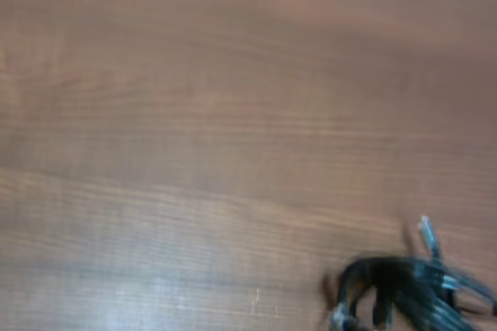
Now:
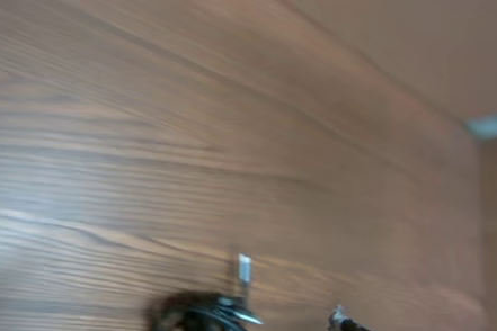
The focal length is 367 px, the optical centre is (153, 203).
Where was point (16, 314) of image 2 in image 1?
[183, 288]
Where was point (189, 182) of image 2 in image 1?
[327, 152]
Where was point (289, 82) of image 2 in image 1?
[398, 54]
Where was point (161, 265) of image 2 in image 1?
[323, 235]
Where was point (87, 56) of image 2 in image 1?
[198, 57]
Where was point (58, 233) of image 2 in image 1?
[207, 206]
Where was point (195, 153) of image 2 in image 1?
[323, 125]
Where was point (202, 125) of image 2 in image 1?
[322, 100]
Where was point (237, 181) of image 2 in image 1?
[378, 148]
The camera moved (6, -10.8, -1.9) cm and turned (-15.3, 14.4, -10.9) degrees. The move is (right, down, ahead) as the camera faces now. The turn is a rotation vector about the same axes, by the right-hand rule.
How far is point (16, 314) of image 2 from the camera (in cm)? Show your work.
Match in image 1: (183, 288)
Lens distortion: small
With the camera's turn undone = (183, 288) rotated by (15.3, -14.4, 10.9) degrees = (83, 184)
Disparity in y = 184 - 314 = -130 px
Pixels from centre = 184 - 203 = -19 px
Depth = (focal length * move down - pixels from centre * move ahead) / disparity = (367 * (-10.8) - (-19) * (-1.9)) / (-130) = (-3963.6 - 36.1) / (-130) = -3999.7 / (-130) = 30.8 cm
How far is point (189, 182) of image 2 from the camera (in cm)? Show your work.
Match in image 1: (327, 152)
Lens distortion: small
With the camera's turn undone = (327, 152) rotated by (15.3, -14.4, 10.9) degrees = (246, 81)
Disparity in y = 81 - 182 = -101 px
Pixels from centre = 81 - 203 = -122 px
Depth = (focal length * move down - pixels from centre * move ahead) / disparity = (367 * (-10.8) - (-122) * (-1.9)) / (-101) = (-3963.6 - 231.8) / (-101) = -4195.4 / (-101) = 41.5 cm
